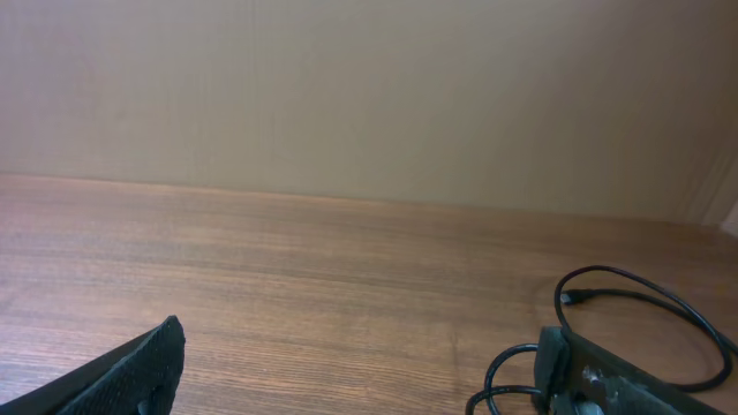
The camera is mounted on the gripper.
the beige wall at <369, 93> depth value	56.6 centimeters
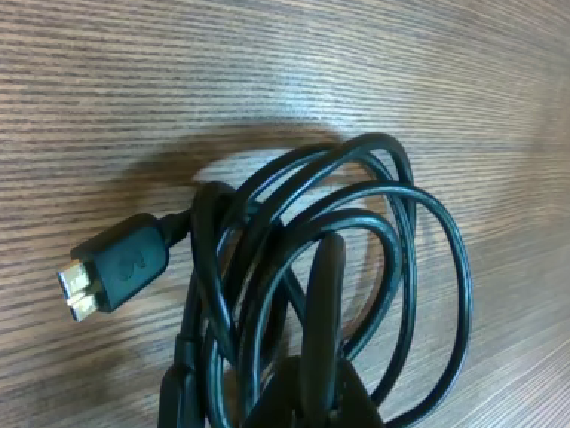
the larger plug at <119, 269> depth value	11.3 centimeters
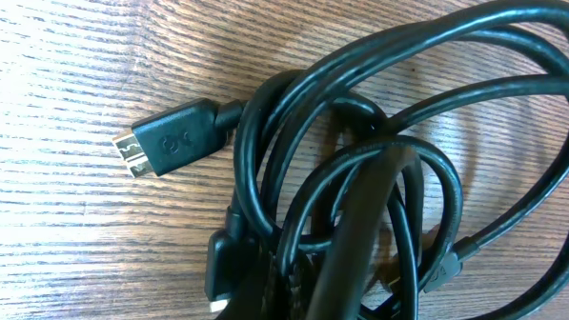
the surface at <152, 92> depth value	8.3 centimeters
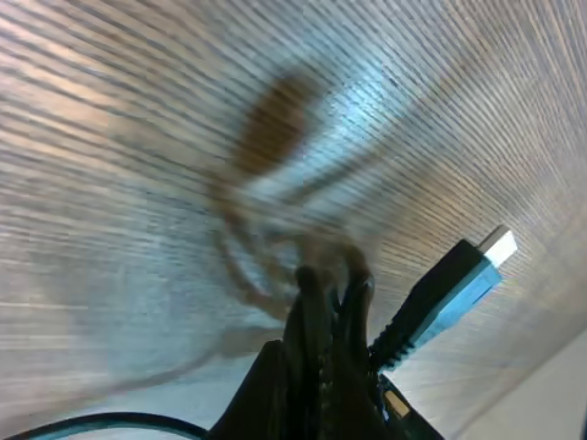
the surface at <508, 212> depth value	22.0 centimeters
